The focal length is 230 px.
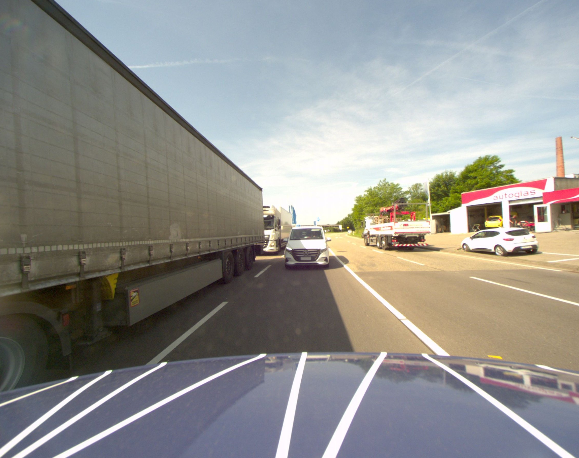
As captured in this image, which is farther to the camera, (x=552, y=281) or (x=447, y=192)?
(x=447, y=192)

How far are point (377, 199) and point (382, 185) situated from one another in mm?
5021

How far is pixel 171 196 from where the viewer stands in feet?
14.9

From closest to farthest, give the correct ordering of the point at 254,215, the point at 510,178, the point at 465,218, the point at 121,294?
the point at 121,294
the point at 254,215
the point at 465,218
the point at 510,178

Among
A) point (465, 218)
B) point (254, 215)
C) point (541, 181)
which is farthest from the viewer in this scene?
point (465, 218)

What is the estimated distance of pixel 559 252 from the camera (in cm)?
1101

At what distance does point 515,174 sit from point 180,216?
4411 centimetres

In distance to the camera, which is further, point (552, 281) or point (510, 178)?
point (510, 178)

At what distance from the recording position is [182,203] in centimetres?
492

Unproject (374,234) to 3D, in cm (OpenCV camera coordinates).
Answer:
(782, 48, 2097)

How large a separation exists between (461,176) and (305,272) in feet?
129

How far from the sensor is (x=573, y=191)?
17049 millimetres

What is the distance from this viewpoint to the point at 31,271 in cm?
230

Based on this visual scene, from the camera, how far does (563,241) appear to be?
14204 millimetres

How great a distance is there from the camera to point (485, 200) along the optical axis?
80.5 ft

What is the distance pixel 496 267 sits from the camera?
9.14 m

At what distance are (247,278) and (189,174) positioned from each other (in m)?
4.85

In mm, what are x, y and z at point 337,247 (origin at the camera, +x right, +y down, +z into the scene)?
(4892, 1878, 23222)

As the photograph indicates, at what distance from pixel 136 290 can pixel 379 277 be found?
7017mm

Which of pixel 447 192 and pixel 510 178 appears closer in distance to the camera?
pixel 510 178

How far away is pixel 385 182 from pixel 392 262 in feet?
148

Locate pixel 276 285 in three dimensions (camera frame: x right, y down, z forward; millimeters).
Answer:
(-412, 1831, 7556)

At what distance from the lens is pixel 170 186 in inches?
180
